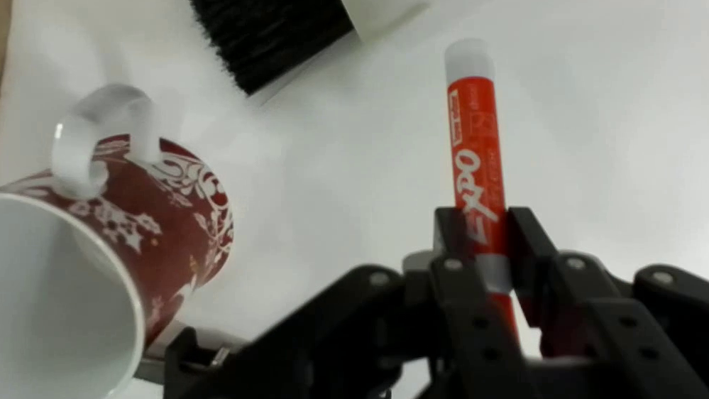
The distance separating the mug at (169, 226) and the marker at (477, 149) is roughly 5.2 inches.
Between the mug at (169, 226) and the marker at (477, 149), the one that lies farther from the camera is the mug.
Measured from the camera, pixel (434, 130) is 9.7 inches away.
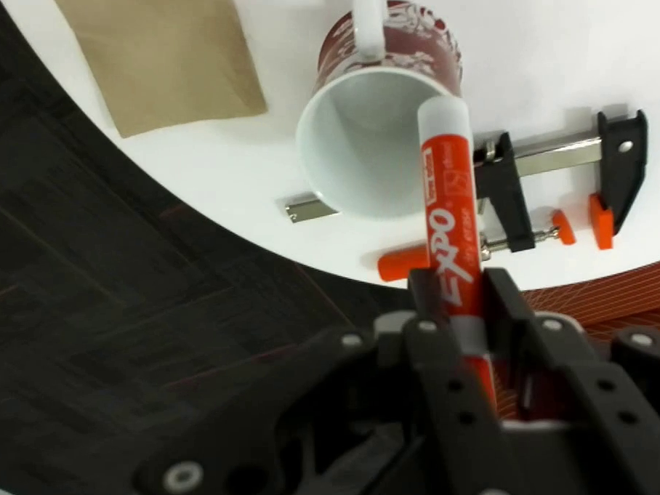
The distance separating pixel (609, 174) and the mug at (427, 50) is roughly 6.6 inches.
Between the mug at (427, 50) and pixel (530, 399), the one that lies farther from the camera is the mug at (427, 50).
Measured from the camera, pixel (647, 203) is 15.1 inches away.
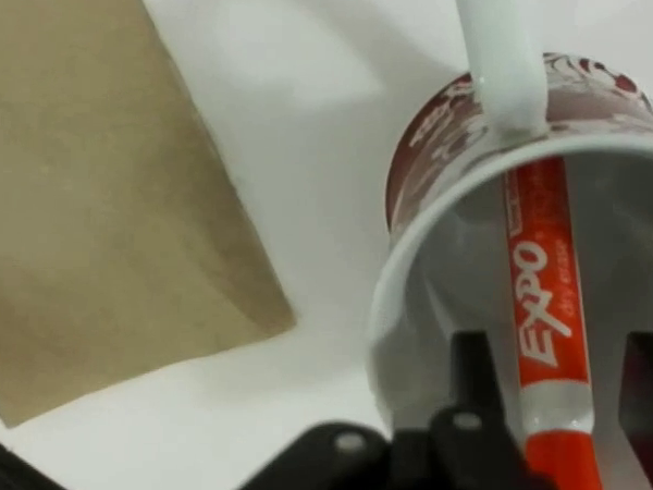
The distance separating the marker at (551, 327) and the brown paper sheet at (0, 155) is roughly 6.8 inches.
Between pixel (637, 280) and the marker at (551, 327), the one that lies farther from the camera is pixel (637, 280).
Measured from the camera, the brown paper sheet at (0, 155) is 10.0 inches away.
